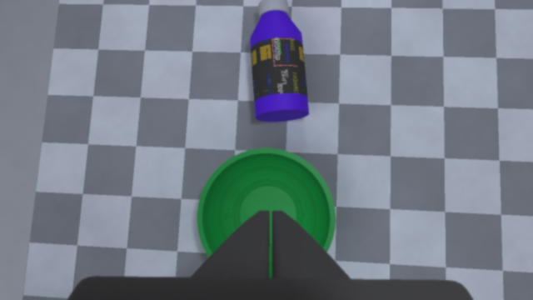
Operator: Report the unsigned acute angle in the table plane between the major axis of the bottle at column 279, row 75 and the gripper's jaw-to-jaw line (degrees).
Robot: 85°
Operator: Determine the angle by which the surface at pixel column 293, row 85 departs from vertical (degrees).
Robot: 60°
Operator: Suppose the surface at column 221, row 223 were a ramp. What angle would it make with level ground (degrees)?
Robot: 46°
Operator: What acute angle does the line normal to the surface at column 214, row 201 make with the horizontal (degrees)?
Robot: 32°
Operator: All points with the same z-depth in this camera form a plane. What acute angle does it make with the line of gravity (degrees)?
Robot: 82°
